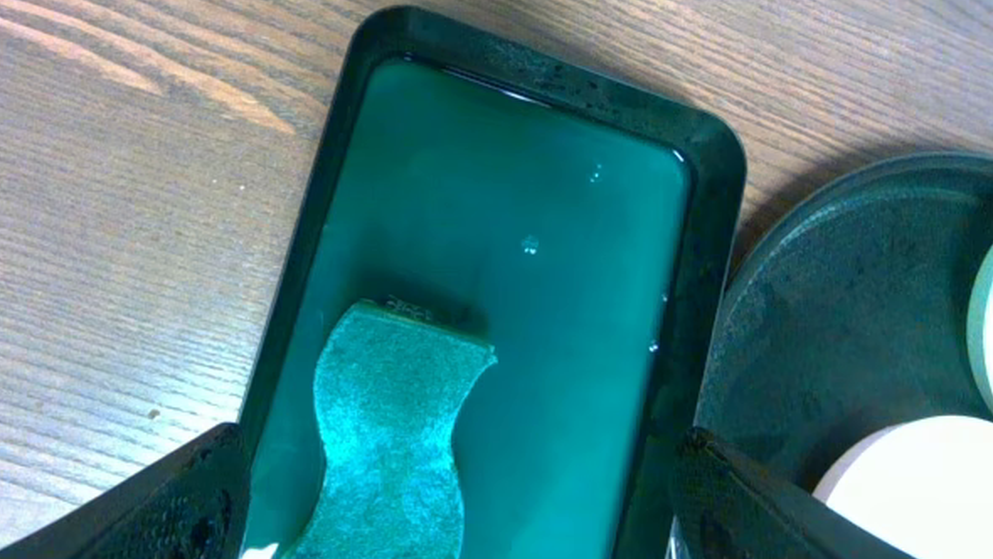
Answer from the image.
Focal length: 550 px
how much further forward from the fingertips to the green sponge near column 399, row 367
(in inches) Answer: 4.4 in.
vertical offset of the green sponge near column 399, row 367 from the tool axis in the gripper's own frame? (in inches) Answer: Down: 2.6 in.
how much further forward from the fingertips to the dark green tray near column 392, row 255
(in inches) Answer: 6.4 in.
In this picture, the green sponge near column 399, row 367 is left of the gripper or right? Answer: Left.
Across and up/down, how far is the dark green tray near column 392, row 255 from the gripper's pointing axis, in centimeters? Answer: Left: 3.1 cm / down: 3.8 cm.
